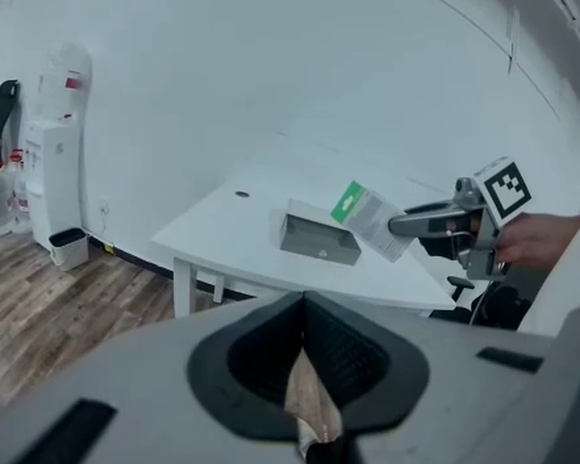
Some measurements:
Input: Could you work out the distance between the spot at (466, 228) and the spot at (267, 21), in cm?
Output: 106.2 cm
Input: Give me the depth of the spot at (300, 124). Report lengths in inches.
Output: 31.4 in
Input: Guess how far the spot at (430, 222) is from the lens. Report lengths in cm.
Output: 22.8 cm
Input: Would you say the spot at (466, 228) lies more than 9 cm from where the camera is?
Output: yes
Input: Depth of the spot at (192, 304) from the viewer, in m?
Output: 0.540 m
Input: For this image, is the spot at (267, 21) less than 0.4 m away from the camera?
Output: no
